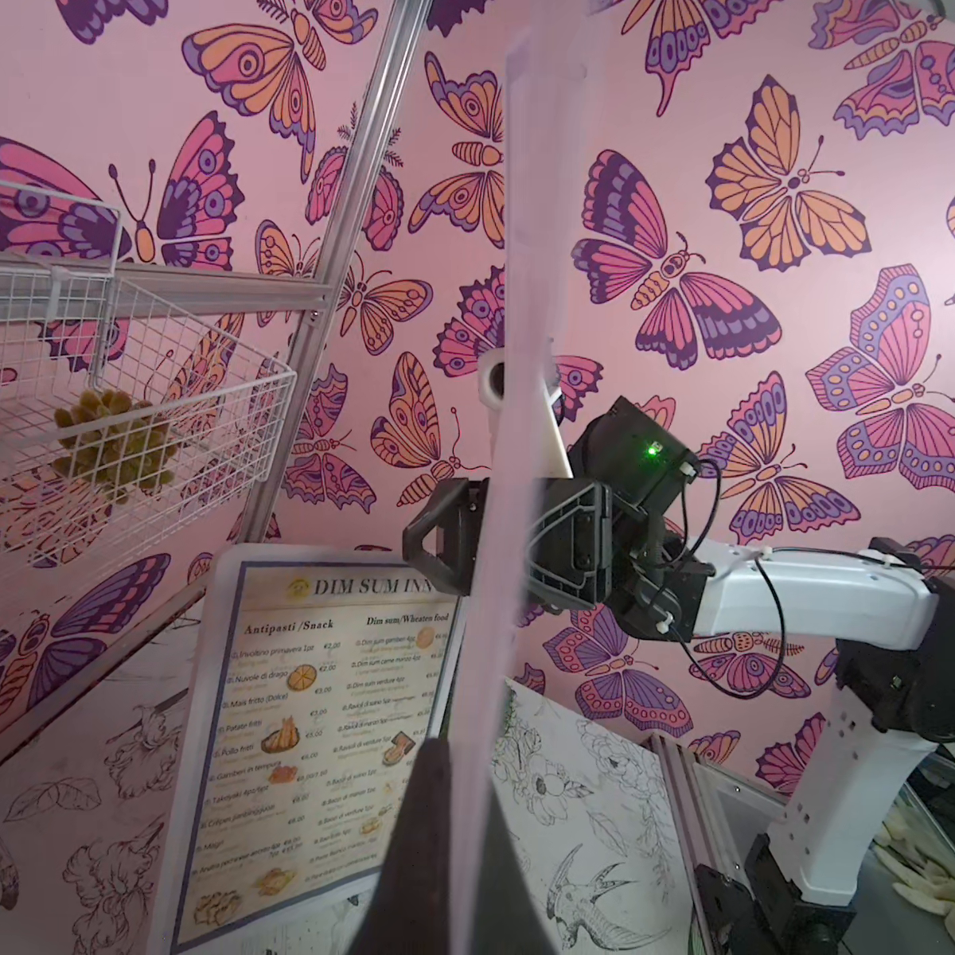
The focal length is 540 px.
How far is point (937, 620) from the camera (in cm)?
40.1
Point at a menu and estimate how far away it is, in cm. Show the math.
Position in the image: (338, 631)
Opposite edges: (289, 903), (352, 563)
Apparent span = sqrt((352 - 289)**2 + (903 - 563)**2) = 346 px
True span ~ 28.5 cm
Depth = focal length * true span / apparent span = 540 * 28.5 / 346 = 44.5 cm
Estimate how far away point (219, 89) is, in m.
0.458
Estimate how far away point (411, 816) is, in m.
0.074
